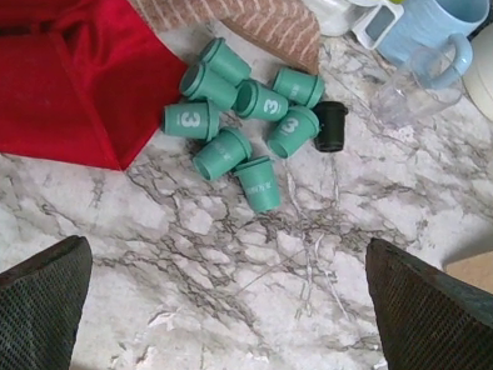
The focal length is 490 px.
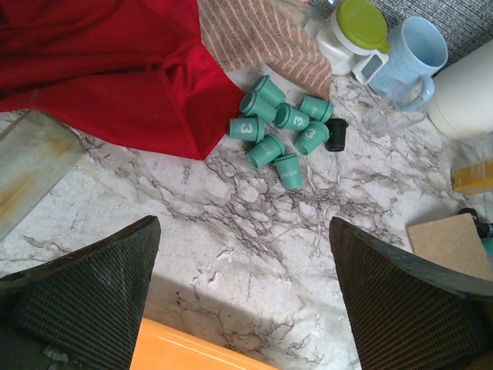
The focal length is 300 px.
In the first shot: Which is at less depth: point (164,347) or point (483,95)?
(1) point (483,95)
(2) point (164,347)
2
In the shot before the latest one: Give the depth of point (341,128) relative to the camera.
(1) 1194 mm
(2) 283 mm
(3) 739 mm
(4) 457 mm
4
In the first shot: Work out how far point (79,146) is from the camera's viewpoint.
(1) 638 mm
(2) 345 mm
2
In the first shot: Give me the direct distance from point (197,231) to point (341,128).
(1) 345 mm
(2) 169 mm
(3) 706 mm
2
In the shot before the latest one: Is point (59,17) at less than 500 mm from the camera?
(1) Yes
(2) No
1
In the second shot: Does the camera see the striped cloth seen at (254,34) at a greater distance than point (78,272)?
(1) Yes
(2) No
1
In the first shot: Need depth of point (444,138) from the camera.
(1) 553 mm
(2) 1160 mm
1
